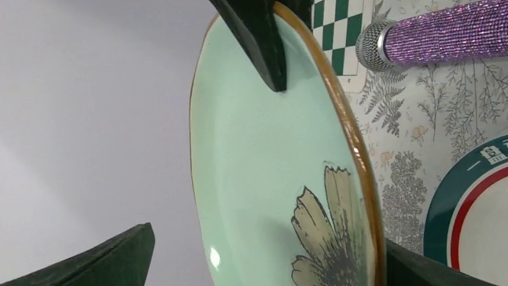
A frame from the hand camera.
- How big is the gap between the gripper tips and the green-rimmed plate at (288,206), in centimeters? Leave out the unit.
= 2.1
